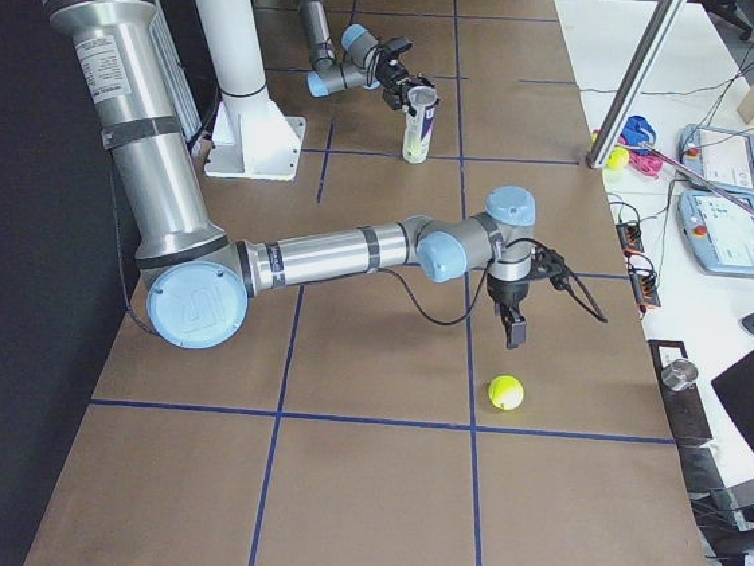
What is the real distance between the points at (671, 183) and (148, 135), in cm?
154.6
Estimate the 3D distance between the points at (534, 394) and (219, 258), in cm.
73.3
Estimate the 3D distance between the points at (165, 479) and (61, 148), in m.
0.686
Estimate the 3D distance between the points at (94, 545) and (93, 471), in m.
0.133
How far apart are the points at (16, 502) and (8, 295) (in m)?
0.429
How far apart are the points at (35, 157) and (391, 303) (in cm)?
77.3
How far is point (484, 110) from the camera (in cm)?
158.9
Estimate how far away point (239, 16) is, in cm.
111.7
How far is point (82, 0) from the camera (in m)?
0.517
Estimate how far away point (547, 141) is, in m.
1.508
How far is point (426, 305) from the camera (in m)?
1.166
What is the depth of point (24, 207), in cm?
90.6
